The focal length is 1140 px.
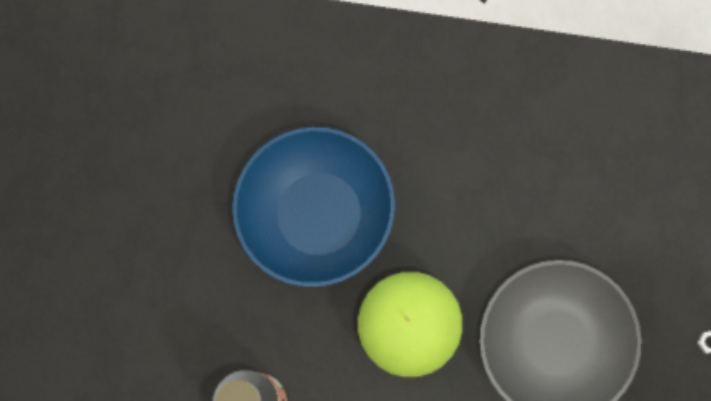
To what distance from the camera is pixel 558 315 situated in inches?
35.28

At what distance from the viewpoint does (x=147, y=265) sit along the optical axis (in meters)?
0.938

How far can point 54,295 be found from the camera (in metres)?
0.940

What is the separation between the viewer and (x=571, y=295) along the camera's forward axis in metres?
0.895
